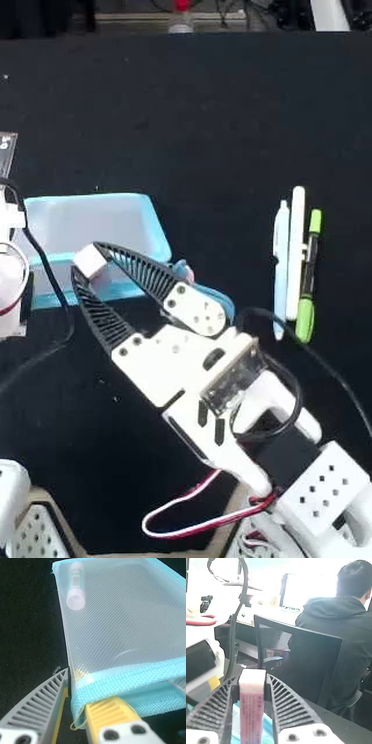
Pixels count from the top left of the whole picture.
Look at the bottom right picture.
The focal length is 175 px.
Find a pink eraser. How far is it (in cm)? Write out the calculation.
Location: (251, 709)
Endpoints: (240, 705), (263, 707)
Size in pixels = √((263 - 240)² + (707 - 705)²) = 23 px
Actual size ≈ 1.6 cm
Depth = focal length × actual size / size in pixels = 175 × 1.6 / 23 = 12.2 cm
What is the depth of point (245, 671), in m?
0.126
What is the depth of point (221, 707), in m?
0.092
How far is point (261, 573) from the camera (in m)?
2.561
